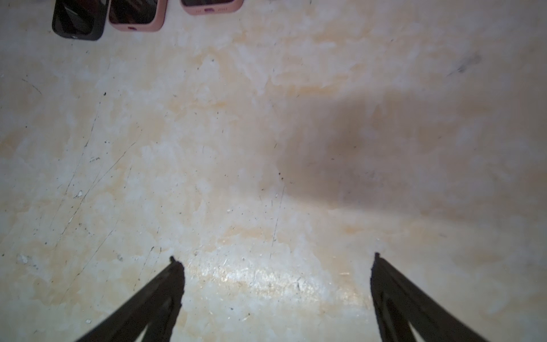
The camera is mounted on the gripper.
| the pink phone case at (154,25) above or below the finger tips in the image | above |
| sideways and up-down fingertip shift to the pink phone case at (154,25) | left 5.5 inches, up 4.9 inches |
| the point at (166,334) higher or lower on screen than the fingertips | lower |
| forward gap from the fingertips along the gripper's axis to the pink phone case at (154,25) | 8.2 inches |
